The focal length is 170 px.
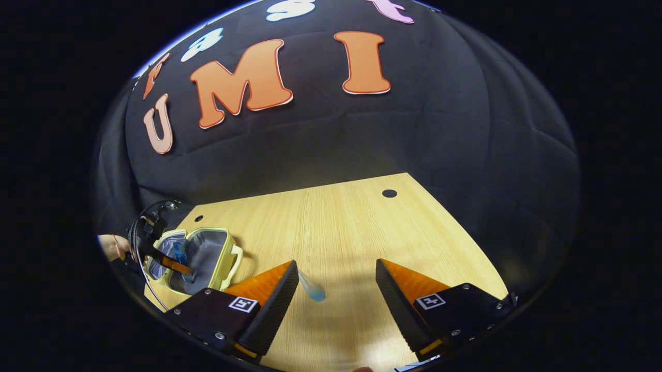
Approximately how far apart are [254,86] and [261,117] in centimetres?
12.3

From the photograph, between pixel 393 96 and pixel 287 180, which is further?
pixel 287 180

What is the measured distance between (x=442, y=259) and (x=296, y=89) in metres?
0.637

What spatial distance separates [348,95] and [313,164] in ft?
0.974

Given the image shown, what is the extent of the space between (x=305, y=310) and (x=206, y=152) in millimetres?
658

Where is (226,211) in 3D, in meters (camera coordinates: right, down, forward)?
(-0.442, 0.098, 0.594)

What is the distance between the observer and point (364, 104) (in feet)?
1.471

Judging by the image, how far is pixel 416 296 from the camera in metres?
0.076

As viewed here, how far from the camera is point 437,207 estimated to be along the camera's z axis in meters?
0.442

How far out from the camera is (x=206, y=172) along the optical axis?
54.6 cm

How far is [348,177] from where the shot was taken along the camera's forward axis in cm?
63.8

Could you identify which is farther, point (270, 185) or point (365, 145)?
point (270, 185)

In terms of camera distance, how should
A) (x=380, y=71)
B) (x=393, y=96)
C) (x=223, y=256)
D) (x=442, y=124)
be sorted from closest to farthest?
1. (x=223, y=256)
2. (x=380, y=71)
3. (x=393, y=96)
4. (x=442, y=124)

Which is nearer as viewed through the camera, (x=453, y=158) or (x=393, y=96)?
(x=393, y=96)

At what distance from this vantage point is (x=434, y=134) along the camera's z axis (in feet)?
1.682

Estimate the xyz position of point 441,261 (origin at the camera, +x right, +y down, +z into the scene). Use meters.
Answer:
(0.247, 0.179, 0.284)

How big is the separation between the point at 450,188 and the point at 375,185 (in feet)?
1.261

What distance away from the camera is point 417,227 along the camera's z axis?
1.293 feet

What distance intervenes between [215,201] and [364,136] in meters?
0.721

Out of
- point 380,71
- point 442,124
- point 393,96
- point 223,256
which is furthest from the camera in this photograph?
point 442,124

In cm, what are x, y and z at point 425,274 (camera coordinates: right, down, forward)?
(19.7, 20.0, 26.9)

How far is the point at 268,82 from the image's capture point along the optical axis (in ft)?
1.211

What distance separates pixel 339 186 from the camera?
638 mm
